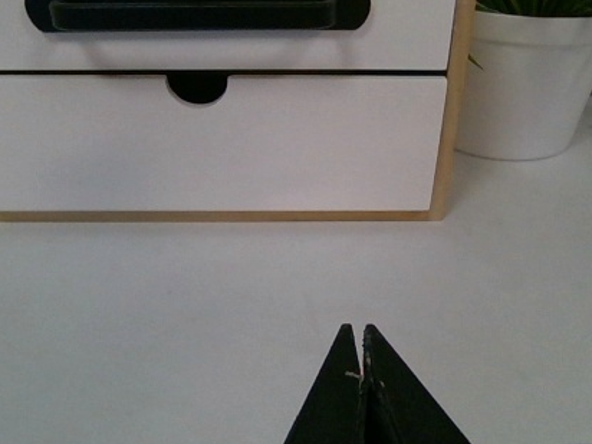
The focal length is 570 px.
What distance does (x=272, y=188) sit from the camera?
414mm

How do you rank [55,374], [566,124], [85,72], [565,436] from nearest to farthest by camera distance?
[565,436], [55,374], [85,72], [566,124]

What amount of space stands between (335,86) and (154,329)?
0.189 meters

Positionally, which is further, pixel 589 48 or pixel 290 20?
pixel 589 48

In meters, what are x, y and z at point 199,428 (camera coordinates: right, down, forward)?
(-0.047, 0.100, 0.279)

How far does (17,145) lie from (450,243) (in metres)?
0.313

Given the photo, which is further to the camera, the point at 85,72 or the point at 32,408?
the point at 85,72

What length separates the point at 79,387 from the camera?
0.988 feet

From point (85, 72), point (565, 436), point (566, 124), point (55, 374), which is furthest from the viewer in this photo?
point (566, 124)

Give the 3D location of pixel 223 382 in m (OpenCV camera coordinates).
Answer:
(-0.038, 0.085, 0.304)

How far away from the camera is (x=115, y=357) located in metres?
0.319

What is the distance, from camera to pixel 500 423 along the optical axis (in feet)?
0.925

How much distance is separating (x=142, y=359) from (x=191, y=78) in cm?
17.8

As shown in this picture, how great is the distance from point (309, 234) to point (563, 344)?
18.2cm

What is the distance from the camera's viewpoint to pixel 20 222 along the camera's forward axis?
43.4 cm

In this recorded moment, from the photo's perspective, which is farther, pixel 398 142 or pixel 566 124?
pixel 566 124

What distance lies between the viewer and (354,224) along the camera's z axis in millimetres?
434

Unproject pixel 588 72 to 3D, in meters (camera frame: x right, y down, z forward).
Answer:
(0.251, -0.129, 0.486)

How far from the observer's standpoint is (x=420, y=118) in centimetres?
38.3

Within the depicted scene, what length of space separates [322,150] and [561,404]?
212 millimetres

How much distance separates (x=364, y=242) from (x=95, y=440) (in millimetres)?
222

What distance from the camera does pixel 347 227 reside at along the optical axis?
0.432 m

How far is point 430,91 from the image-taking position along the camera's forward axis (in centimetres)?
37.2
